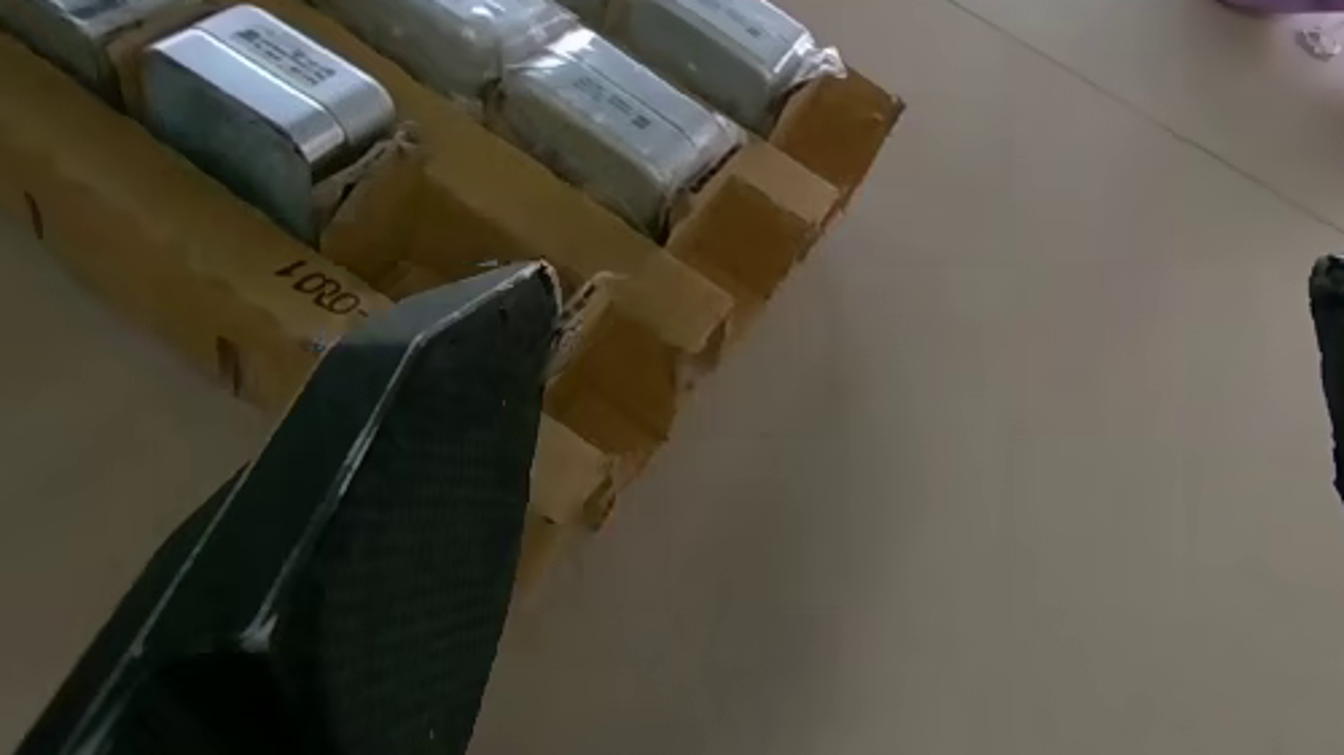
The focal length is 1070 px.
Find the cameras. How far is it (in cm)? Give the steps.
Pixel: (264, 106)
Edges: (164, 36), (344, 165)
Size in pixels = √((344 − 164)² + (165 − 36)²) = 221 px
Real size ≈ 4.3 cm
Depth = focal length × real size ÷ size in pixels = 1070 × 4.3 ÷ 221 = 20.8 cm
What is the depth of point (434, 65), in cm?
23.6
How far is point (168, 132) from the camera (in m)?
0.209
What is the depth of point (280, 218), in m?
0.206
